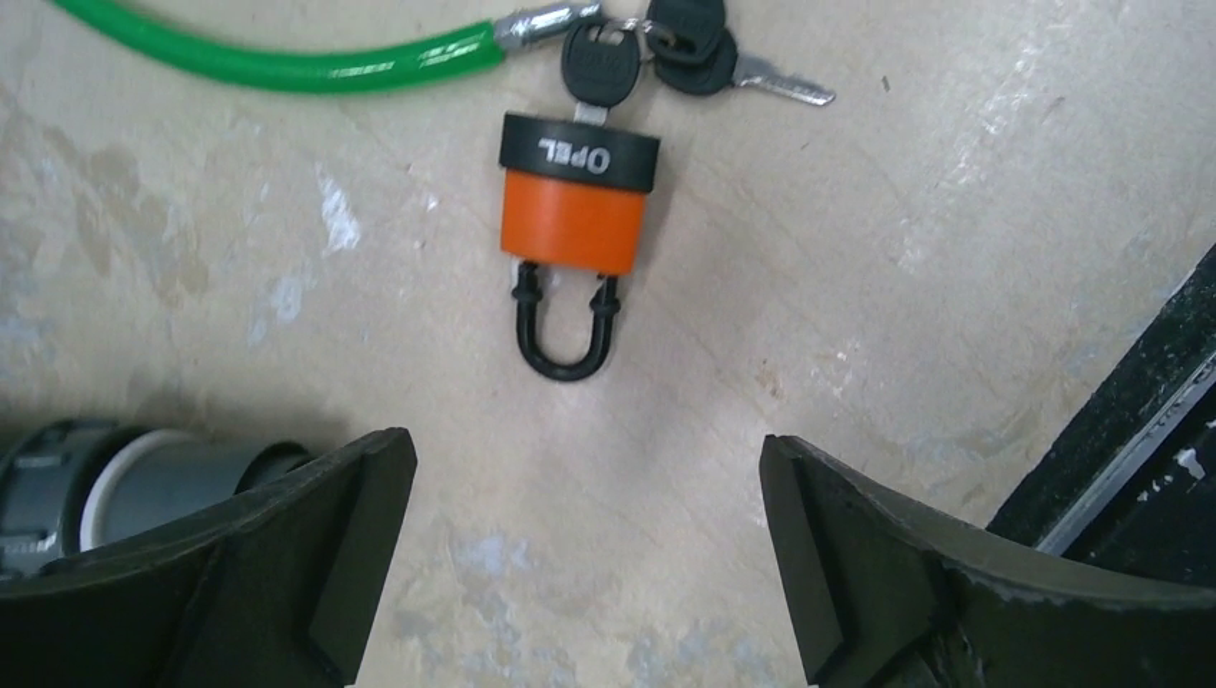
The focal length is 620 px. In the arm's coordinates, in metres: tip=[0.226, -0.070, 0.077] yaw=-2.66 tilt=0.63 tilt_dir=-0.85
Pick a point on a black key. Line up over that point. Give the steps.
Black key: at (601, 53)
Where the gripper would land: (625, 374)
Error right in the image ≈ -0.005 m
Error up in the image ≈ 0.100 m
Image right, in the arm's axes = (cos(yaw), sin(yaw)) = (cos(-2.66), sin(-2.66)) = (-0.886, -0.463)
Image up, in the arm's axes = (-sin(yaw), cos(yaw)) = (0.463, -0.886)
Move = error right × image right + error up × image up = -0.005 × (-0.886, -0.463) + 0.100 × (0.463, -0.886) = (0.051, -0.086) m
Target = tip + move = (0.226, -0.070) + (0.051, -0.086) = (0.277, -0.156) m
Distance to move = √(0.051² + (-0.086)²) = 0.100 m
Already lined up (within 0.02 m)? 0.100 ≥ 0.02, so no
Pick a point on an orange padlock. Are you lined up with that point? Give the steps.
Orange padlock: at (580, 165)
Where the gripper would land: (625, 374)
Error right in the image ≈ -0.010 m
Error up in the image ≈ 0.069 m
Image right, in the arm's axes = (cos(yaw), sin(yaw)) = (cos(-2.66), sin(-2.66)) = (-0.886, -0.463)
Image up, in the arm's axes = (-sin(yaw), cos(yaw)) = (0.463, -0.886)
Move = error right × image right + error up × image up = -0.010 × (-0.886, -0.463) + 0.069 × (0.463, -0.886) = (0.041, -0.057) m
Target = tip + move = (0.226, -0.070) + (0.041, -0.057) = (0.267, -0.127) m
Distance to move = √(0.041² + (-0.057)²) = 0.070 m
Lined up (within 0.02 m)? 0.070 ≥ 0.02, so no
